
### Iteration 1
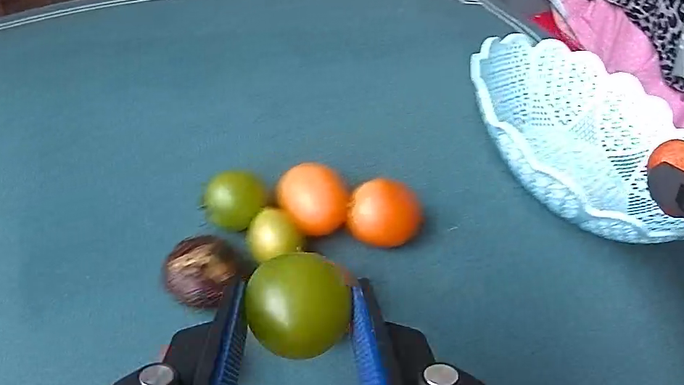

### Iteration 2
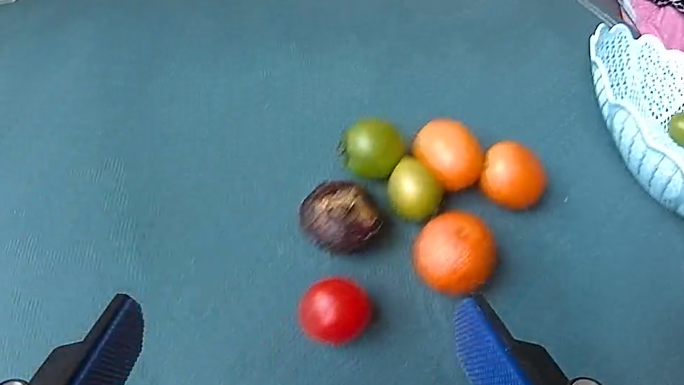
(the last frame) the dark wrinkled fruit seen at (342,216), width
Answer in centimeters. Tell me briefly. Something like 3.4 centimetres.
